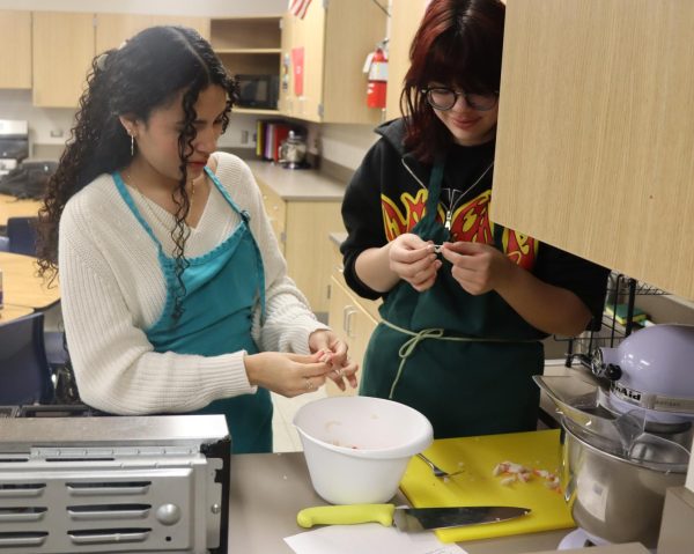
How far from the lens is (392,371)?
159cm

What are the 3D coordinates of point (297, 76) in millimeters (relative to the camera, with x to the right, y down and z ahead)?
(-334, -1360, 5258)

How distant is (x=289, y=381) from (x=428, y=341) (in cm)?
34

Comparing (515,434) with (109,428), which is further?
(515,434)

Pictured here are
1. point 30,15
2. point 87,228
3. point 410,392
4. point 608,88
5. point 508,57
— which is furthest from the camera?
point 30,15

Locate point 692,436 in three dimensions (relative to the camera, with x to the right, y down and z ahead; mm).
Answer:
(444, 205, 995)

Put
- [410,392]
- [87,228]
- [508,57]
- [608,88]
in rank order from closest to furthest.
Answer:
[608,88] → [508,57] → [87,228] → [410,392]

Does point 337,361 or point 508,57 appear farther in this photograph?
point 337,361

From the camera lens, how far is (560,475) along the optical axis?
119cm

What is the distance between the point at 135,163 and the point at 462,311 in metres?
0.68

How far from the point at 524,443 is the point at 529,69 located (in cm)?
74

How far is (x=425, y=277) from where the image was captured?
4.68 feet

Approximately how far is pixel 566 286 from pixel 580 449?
505 mm

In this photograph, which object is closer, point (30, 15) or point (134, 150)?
point (134, 150)

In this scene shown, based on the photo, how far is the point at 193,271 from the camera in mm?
1408

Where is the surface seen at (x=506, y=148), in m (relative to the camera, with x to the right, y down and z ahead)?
(0.21, -0.17, 1.03)

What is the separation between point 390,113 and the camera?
3238mm

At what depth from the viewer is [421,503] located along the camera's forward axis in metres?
1.20

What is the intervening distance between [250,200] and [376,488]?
68cm

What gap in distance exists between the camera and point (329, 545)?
3.52 ft

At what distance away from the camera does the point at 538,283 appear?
1.40 metres

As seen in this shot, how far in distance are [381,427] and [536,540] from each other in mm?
313

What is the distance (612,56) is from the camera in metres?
0.81
